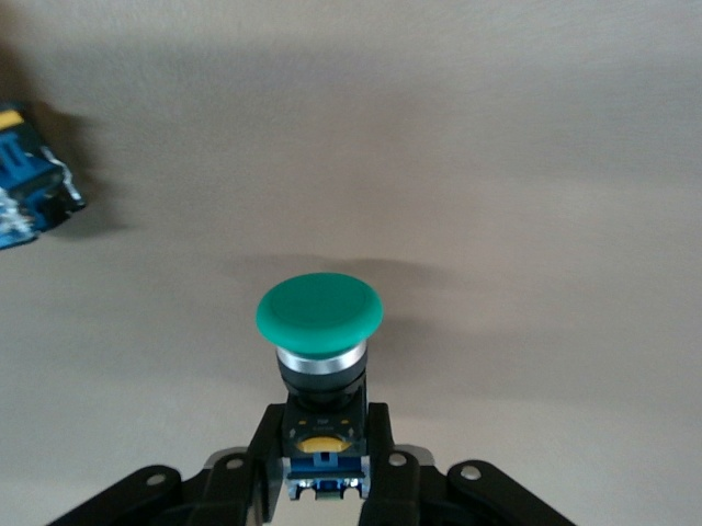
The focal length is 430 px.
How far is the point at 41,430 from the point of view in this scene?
231 mm

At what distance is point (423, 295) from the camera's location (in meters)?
0.17

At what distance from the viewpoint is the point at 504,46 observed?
0.12m

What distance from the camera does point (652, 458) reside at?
0.660 feet

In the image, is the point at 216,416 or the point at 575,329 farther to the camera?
the point at 216,416

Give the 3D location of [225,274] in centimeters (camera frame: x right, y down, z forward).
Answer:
(-5.2, 0.3, 17.1)

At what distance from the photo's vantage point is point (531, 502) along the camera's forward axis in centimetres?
9.7

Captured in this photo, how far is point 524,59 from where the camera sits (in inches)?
4.89

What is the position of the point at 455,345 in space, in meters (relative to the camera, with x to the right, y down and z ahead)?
(0.043, 0.033, 0.178)

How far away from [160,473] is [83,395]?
0.14 m

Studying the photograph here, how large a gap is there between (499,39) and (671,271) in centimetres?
10.4

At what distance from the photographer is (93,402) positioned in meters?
0.22

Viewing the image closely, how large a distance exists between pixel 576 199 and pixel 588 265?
0.03m

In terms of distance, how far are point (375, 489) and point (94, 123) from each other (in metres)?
0.15

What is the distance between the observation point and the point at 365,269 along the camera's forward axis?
0.537ft

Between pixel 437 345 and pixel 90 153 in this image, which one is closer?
pixel 90 153

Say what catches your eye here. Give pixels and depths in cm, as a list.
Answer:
- dark green round cap (320, 311): 13.1 cm

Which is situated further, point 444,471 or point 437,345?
point 444,471
